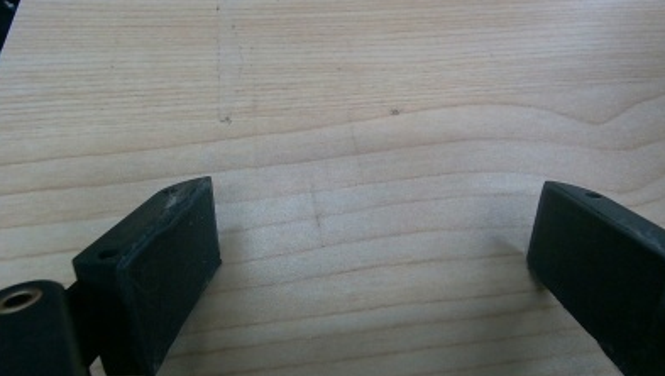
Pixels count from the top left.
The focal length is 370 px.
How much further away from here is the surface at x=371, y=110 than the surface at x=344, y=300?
2.5 centimeters
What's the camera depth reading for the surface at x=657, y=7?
14.0 centimeters
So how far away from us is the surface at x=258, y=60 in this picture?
12.9 centimeters
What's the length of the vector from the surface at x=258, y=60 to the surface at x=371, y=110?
4.5 centimeters
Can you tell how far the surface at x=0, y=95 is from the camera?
12.2 centimeters
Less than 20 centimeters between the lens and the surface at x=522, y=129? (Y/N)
Y
